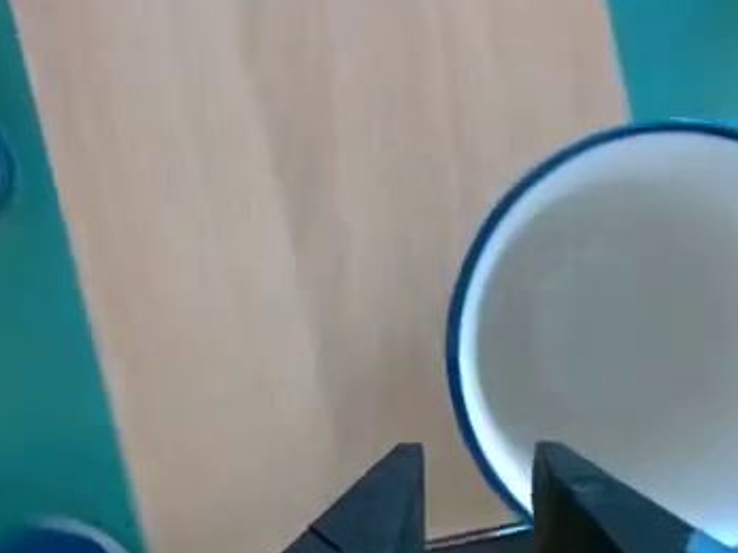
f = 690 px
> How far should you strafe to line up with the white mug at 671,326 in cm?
Right: 4.6 centimetres.
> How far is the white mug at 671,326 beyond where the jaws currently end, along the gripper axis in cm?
6.1 centimetres.
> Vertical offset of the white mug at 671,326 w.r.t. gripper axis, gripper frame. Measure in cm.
Up: 0.7 centimetres.
